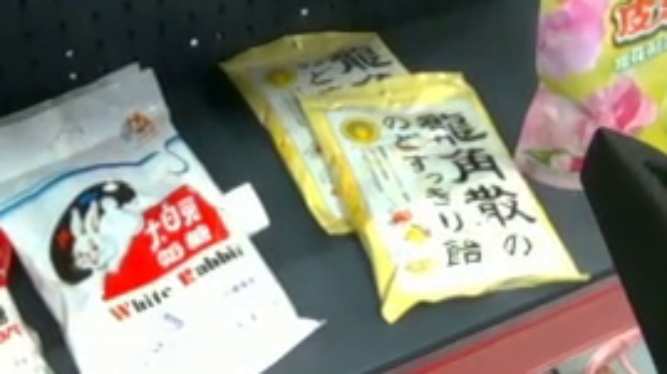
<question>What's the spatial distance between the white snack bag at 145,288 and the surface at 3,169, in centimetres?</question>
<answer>Approximately 12cm</answer>
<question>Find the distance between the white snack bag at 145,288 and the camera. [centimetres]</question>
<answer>Approximately 45cm</answer>
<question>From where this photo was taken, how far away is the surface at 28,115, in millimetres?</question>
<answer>Approximately 504mm</answer>
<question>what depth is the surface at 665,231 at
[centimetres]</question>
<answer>Approximately 11cm</answer>
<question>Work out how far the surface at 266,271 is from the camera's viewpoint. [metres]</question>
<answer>Approximately 0.48m</answer>
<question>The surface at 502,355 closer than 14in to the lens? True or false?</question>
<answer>False</answer>
